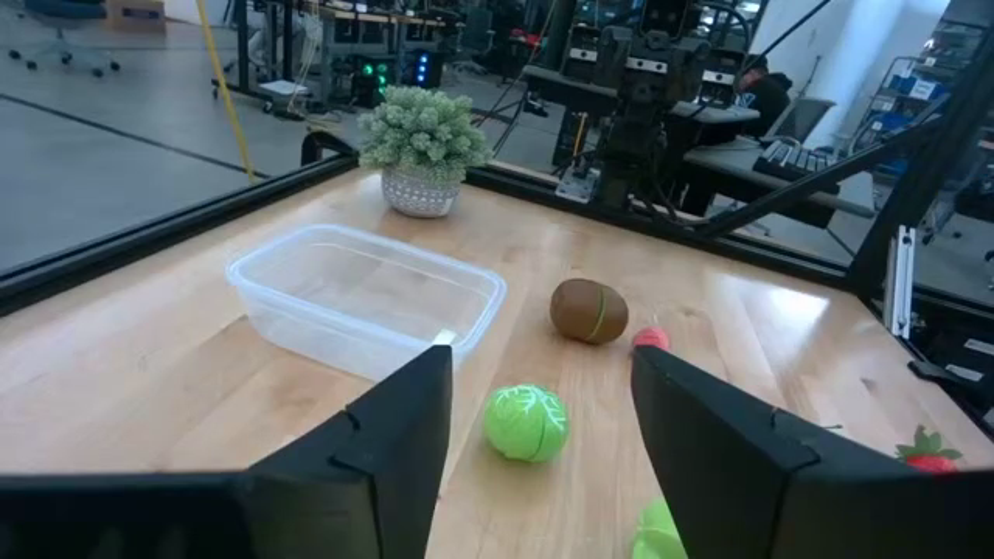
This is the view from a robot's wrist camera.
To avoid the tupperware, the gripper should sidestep right.
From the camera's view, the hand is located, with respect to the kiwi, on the left.
